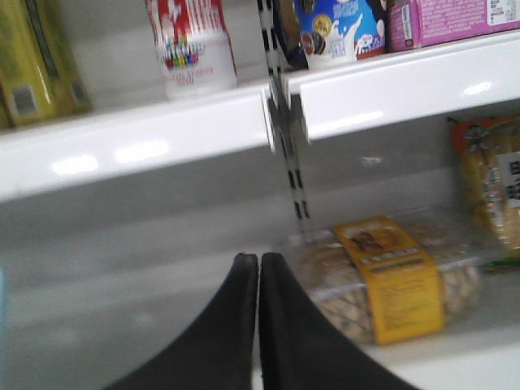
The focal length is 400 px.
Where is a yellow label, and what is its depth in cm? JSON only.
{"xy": [392, 281], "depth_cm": 40.8}
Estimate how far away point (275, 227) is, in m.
0.631
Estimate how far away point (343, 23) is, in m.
0.330
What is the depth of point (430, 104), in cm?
20.3
